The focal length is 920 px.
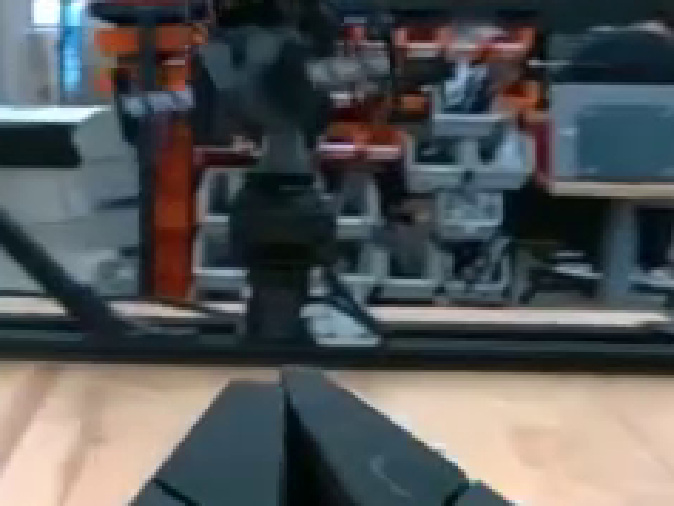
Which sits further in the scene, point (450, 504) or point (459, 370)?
point (459, 370)

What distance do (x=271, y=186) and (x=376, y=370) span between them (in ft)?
0.56

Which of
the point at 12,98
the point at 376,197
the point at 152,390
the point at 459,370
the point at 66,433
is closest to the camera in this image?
the point at 66,433

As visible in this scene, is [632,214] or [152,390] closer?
[152,390]

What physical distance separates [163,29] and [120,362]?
185.9cm

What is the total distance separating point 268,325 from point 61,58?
429.2 centimetres

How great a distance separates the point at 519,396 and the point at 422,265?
1655mm

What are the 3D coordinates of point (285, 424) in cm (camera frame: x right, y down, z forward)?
(-0.5, 1.6, 8.7)

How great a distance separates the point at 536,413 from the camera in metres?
0.70

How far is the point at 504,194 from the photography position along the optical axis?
2.38 meters

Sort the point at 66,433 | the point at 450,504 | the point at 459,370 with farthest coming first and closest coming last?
1. the point at 459,370
2. the point at 66,433
3. the point at 450,504

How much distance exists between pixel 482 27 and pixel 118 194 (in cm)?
114.9

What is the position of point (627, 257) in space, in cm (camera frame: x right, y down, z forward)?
(75.1, 1.0, 258.9)

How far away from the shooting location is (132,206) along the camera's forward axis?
8.932ft

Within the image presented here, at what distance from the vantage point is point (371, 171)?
2332 mm

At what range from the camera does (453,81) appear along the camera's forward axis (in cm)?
227.7

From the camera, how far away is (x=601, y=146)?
7.675 feet

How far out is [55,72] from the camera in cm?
475.8

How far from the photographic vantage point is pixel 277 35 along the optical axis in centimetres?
56.0

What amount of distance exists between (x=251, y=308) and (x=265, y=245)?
0.174 feet

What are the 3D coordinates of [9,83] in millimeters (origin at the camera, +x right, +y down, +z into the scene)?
(-1754, -911, 4734)

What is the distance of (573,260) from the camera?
2.76m
